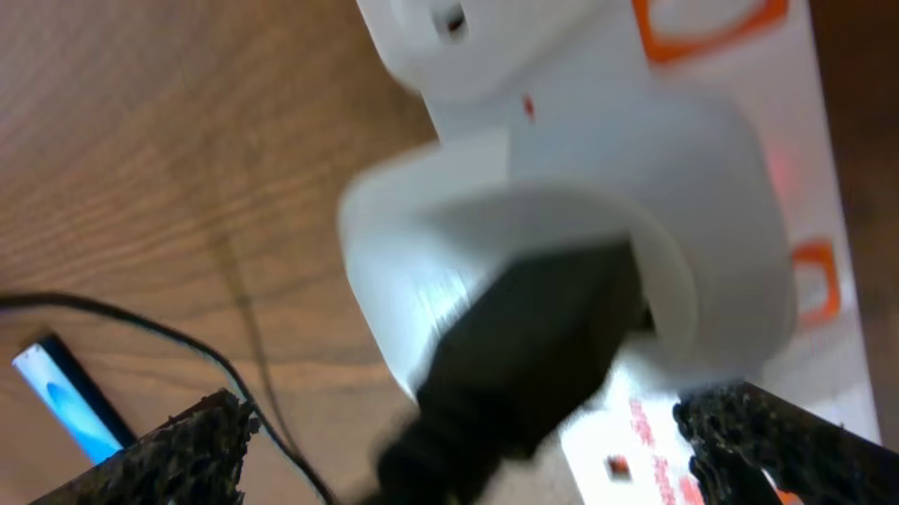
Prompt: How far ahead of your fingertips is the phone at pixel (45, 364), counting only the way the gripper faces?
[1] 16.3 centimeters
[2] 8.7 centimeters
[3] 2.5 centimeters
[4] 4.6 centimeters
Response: 1

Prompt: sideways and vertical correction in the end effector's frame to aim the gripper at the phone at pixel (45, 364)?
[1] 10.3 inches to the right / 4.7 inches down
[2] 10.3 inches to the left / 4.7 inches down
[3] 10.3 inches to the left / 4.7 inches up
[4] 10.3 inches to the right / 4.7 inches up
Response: 2

